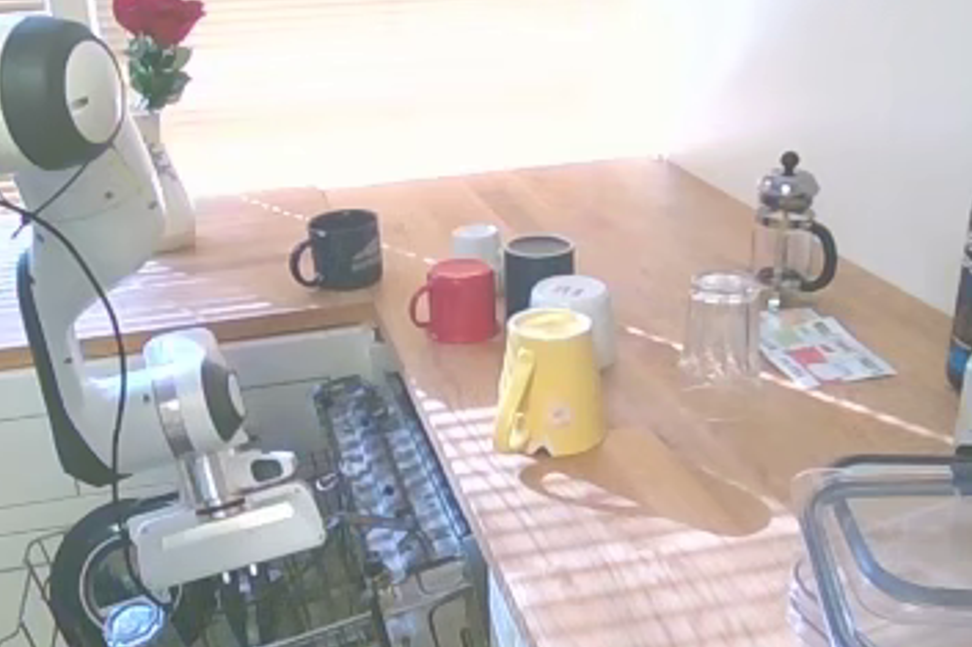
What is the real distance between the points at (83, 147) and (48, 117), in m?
0.033
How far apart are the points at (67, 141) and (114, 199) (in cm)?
14.9
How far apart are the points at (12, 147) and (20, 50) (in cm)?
6.4
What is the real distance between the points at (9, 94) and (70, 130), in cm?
4.2
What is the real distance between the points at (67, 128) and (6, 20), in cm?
8.6
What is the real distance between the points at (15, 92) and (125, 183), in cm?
17.1
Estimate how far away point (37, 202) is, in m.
0.858
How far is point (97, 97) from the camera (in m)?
0.711
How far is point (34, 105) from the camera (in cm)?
69.1
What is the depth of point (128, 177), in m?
0.855
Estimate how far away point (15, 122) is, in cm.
69.9
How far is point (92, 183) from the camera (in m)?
0.840
